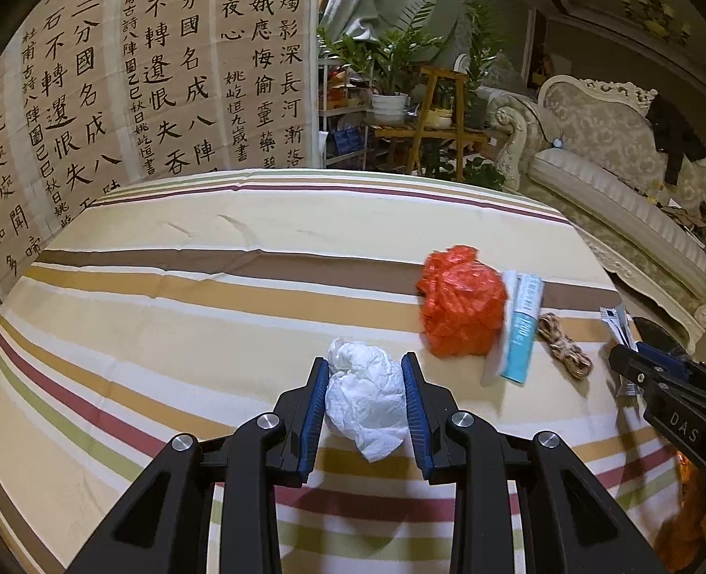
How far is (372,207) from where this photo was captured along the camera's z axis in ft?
0.929

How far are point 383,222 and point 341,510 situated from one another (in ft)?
0.746

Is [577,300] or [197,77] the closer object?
[577,300]

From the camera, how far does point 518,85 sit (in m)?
2.700

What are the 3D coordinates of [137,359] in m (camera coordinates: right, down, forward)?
(-0.144, 0.047, 0.151)

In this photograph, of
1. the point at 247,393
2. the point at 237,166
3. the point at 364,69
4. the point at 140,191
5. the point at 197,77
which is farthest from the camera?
the point at 364,69

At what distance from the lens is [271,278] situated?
0.679 ft

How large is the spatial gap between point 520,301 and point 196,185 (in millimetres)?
400

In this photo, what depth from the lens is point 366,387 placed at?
100 millimetres

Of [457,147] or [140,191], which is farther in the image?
[457,147]

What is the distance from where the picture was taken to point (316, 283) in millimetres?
203

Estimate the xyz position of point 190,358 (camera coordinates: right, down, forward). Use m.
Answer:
(-0.101, 0.043, 0.155)

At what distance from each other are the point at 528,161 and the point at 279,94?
1258 mm

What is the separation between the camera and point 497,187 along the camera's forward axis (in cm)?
128.4

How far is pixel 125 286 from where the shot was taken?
0.198 m

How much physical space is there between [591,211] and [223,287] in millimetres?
1582

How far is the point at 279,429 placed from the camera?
71 mm

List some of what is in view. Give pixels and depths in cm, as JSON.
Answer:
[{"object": "crumpled white tissue", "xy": [364, 401], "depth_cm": 9.6}, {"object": "striped tablecloth", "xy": [170, 283], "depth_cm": 20.2}]
